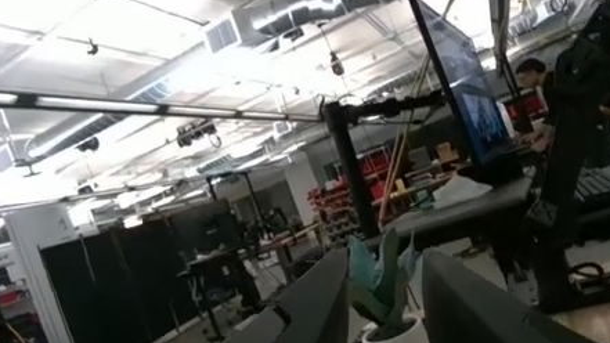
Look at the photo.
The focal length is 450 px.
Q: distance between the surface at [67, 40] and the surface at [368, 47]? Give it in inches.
About 118.5 inches
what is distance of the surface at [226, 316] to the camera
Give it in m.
About 4.703 meters
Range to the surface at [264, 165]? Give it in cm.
About 523.3 centimeters
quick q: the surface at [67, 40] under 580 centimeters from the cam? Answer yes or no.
Yes
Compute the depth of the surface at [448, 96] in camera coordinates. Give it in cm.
About 100.2 centimeters
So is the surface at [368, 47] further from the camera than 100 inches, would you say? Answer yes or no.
Yes
